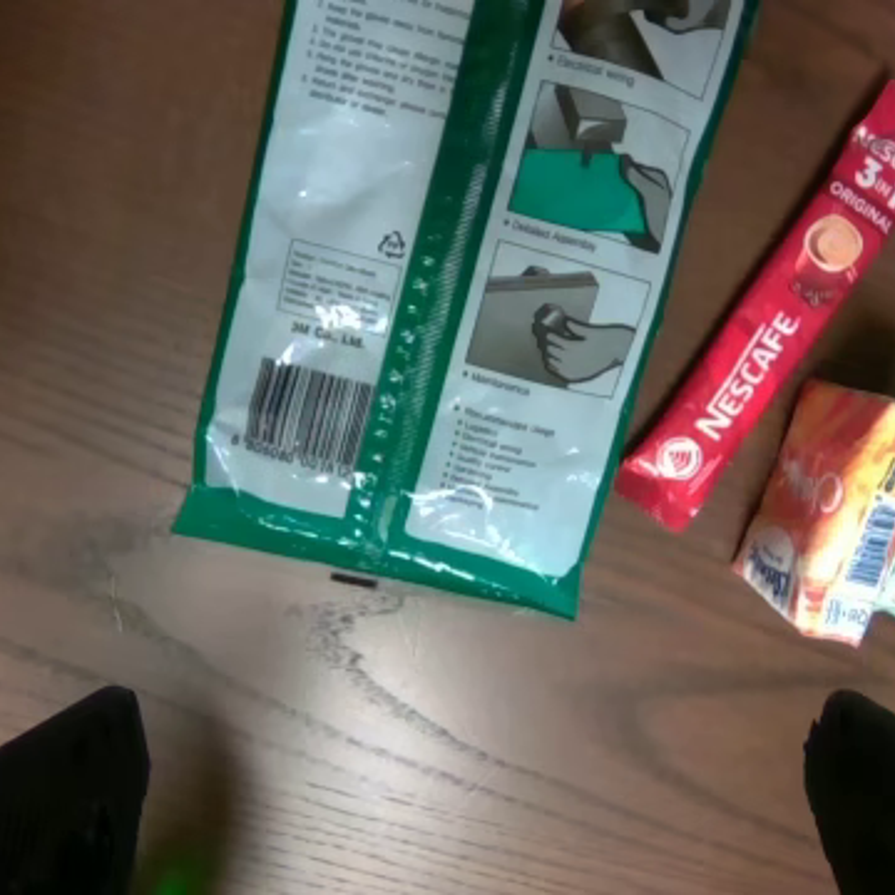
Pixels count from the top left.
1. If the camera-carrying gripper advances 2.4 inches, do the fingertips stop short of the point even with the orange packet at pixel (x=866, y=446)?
Yes.
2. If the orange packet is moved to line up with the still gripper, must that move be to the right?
No.
